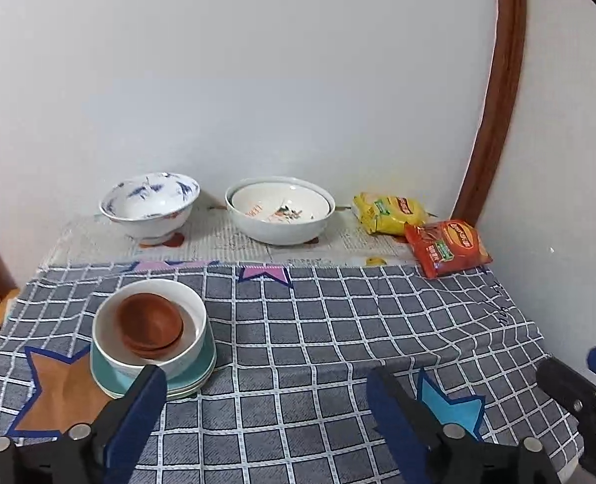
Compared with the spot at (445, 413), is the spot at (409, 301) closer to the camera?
no
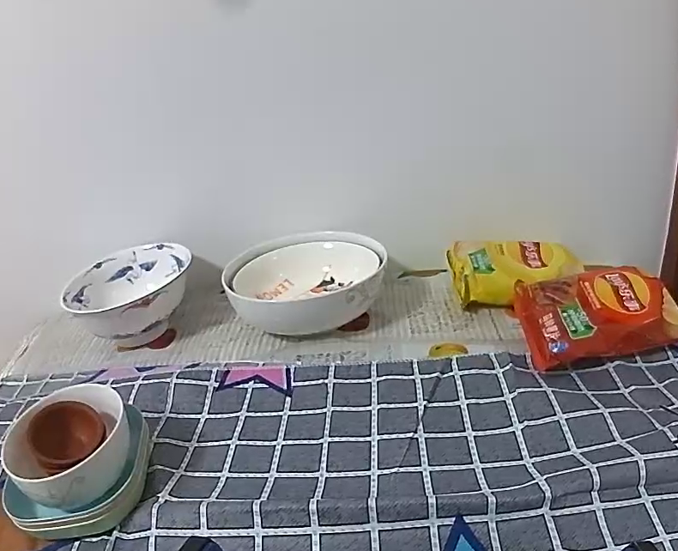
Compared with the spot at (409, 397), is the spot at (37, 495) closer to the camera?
yes
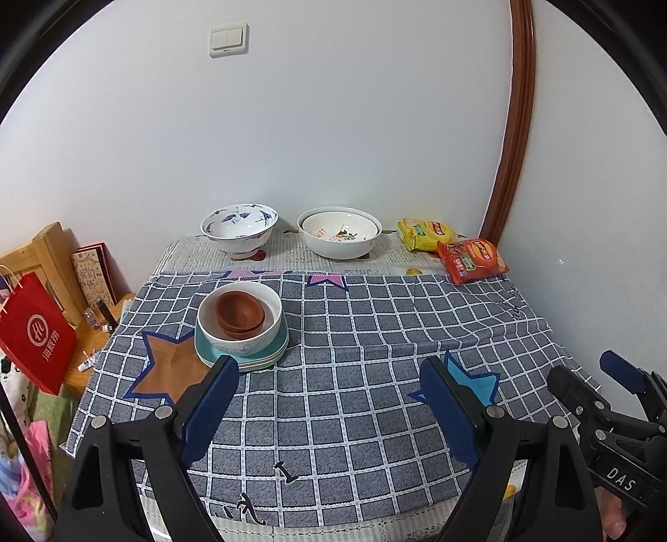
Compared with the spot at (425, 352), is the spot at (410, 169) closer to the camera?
no
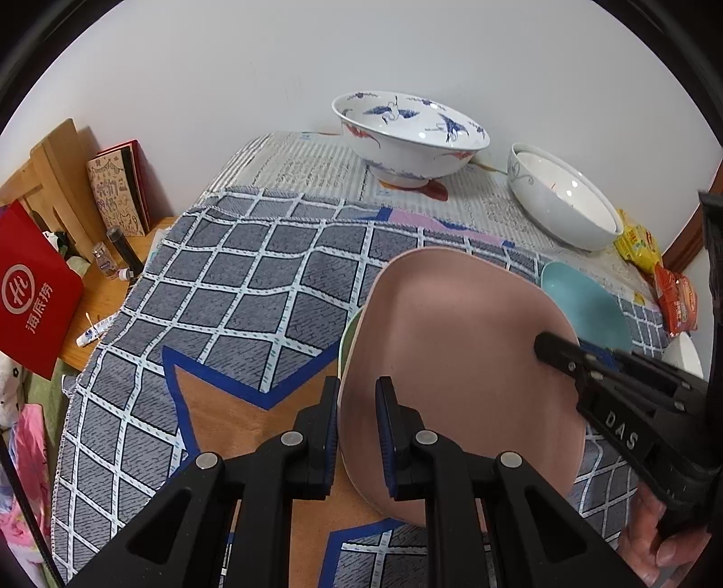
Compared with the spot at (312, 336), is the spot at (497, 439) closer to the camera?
yes
